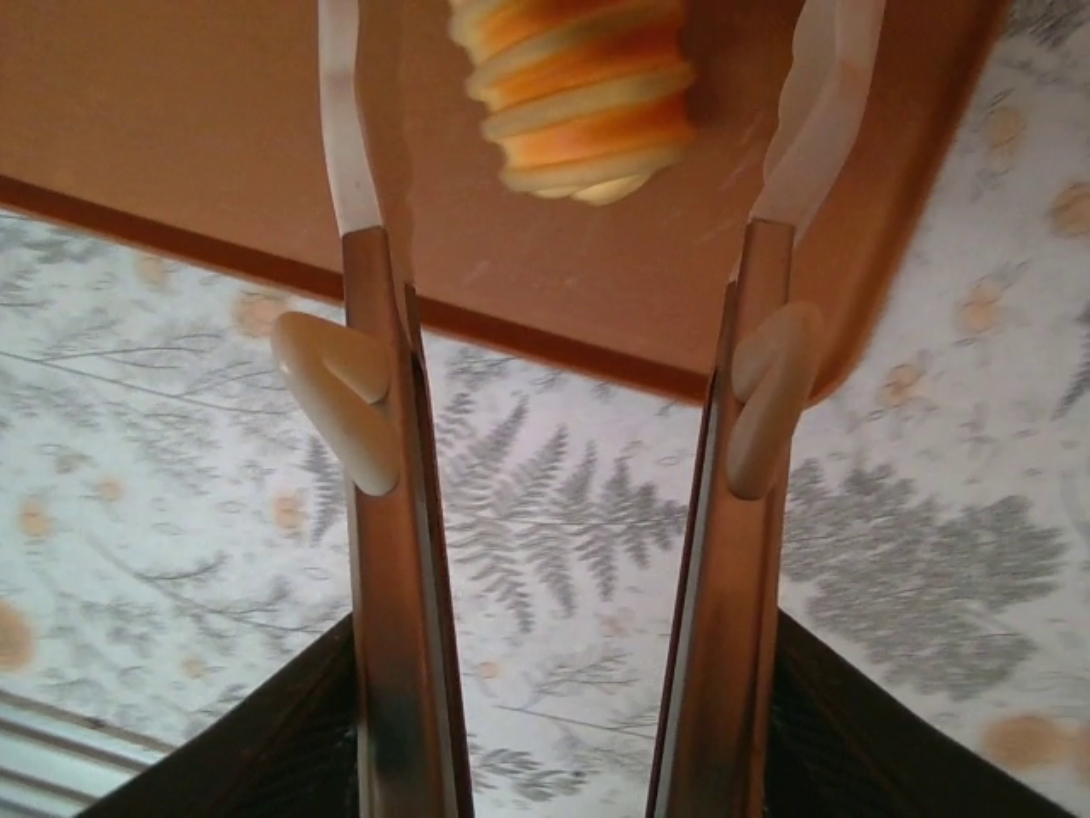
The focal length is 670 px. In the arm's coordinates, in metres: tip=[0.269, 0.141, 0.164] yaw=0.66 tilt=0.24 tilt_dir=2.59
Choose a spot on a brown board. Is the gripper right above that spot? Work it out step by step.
Brown board: pixel (160, 118)
Where the gripper would land: (593, 401)
Offset right in the picture ≈ -0.148 m
Offset up in the picture ≈ 0.102 m
Picture right, in the arm's axes = (cos(yaw), sin(yaw)) = (cos(0.66), sin(0.66)) = (0.790, 0.613)
Picture up, in the arm's axes = (-sin(yaw), cos(yaw)) = (-0.613, 0.790)
Move = offset right × picture right + offset up × picture up = -0.148 × (0.790, 0.613) + 0.102 × (-0.613, 0.790) = (-0.179, -0.010) m
Target = tip + move = (0.269, 0.141) + (-0.179, -0.010) = (0.090, 0.131) m
Length of the move = √((-0.179)² + (-0.010)²) = 0.179 m
Lined up (within 0.02 m)? 0.179 ≥ 0.02, so no
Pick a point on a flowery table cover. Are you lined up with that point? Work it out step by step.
Flowery table cover: pixel (172, 501)
Where the gripper would land: (593, 401)
Offset right in the picture ≈ -0.175 m
Offset up in the picture ≈ -0.043 m
Picture right, in the arm's axes = (cos(yaw), sin(yaw)) = (cos(0.66), sin(0.66)) = (0.790, 0.613)
Picture up, in the arm's axes = (-sin(yaw), cos(yaw)) = (-0.613, 0.790)
Move = offset right × picture right + offset up × picture up = -0.175 × (0.790, 0.613) + (-0.043) × (-0.613, 0.790) = (-0.112, -0.141) m
Target = tip + move = (0.269, 0.141) + (-0.112, -0.141) = (0.157, 0.000) m
Length of the move = √((-0.112)² + (-0.141)²) = 0.180 m
Lined up (within 0.02 m)? 0.180 ≥ 0.02, so no
